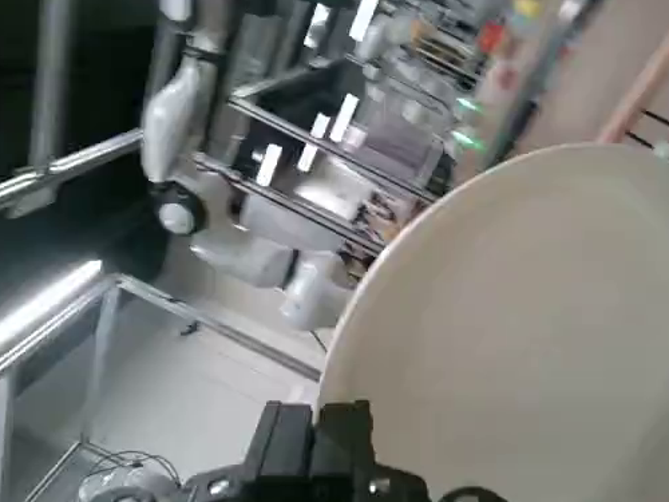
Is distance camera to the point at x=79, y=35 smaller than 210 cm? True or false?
False.
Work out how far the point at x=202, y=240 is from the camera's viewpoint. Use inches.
About 45 in.
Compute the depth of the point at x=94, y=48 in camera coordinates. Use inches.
About 145 in.
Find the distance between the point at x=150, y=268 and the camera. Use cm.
It's roughly 647 cm from the lens.
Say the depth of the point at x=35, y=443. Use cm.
I'd say 429 cm.
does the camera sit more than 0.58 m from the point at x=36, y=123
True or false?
True.
